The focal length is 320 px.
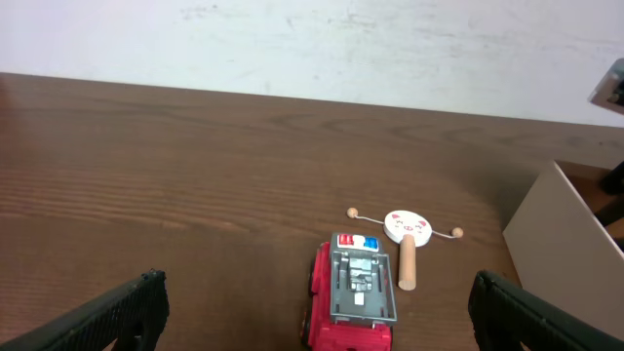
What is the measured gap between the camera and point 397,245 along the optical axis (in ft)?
1.077

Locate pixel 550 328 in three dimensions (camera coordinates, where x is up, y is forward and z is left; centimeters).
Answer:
(-3.1, 6.5, -4.9)

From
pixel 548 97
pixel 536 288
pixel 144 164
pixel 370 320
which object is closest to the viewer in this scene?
pixel 370 320

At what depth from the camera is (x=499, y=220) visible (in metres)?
0.376

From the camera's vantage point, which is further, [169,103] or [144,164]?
[169,103]

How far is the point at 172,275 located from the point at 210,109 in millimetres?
333

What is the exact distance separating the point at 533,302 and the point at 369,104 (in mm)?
569

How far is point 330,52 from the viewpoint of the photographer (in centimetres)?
55.6

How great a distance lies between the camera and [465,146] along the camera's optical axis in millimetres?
516

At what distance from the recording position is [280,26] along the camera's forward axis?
0.532 metres

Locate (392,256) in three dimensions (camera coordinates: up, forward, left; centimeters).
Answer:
(-8.0, 31.6, -7.7)

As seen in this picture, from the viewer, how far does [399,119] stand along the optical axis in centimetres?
57.4

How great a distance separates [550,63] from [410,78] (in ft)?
0.820

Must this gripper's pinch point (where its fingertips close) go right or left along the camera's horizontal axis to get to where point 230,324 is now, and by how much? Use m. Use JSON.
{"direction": "left", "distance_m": 0.065}

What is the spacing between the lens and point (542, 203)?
29.1cm

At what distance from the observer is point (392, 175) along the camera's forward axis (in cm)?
43.2

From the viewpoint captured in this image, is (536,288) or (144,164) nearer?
(536,288)

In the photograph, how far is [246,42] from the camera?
546 mm

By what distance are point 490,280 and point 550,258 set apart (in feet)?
0.774

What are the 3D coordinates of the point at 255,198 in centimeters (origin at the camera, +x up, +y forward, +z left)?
(-2.5, 36.7, 6.8)

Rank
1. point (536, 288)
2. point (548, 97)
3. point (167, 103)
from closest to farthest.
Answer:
point (536, 288) → point (167, 103) → point (548, 97)

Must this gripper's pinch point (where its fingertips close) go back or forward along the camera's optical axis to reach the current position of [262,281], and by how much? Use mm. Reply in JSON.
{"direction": "forward", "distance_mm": 185}

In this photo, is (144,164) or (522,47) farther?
(522,47)

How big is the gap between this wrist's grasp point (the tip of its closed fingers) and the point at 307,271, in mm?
205

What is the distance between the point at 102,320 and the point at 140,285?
14 mm

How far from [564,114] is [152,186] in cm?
74.4

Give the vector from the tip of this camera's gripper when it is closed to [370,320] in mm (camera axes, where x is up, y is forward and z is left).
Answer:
(-52, 92, -34)
